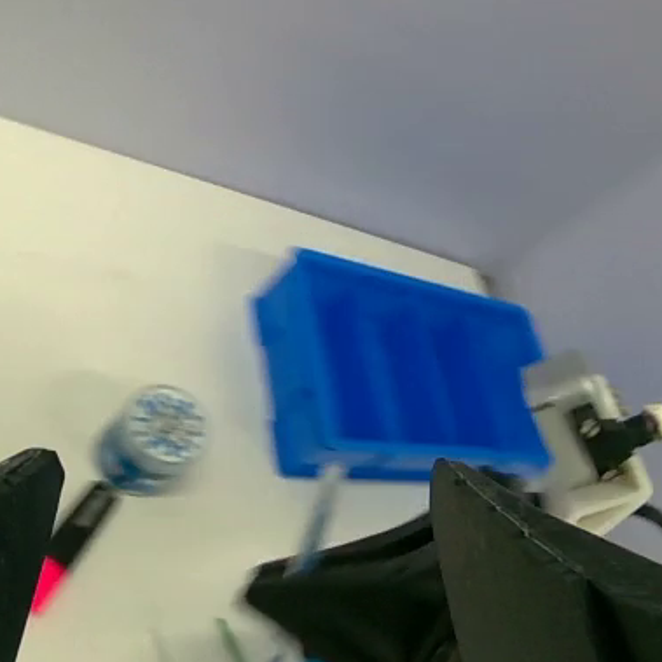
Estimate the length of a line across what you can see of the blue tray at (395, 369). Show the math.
Actual size: about 20.6 cm
Edge pixels: (396, 275), (406, 479)
Apparent size = sqrt((406 - 396)^2 + (479 - 275)^2) = 204 px
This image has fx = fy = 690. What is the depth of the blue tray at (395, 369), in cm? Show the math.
Depth = focal length * actual size / apparent size = 690 * 20.6 / 204 = 69.7 cm
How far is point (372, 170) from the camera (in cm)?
76.2
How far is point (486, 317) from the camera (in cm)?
78.8
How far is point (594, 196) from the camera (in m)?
0.845
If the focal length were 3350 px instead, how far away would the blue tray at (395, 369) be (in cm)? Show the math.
Depth = focal length * actual size / apparent size = 3350 * 20.6 / 204 = 338.3 cm
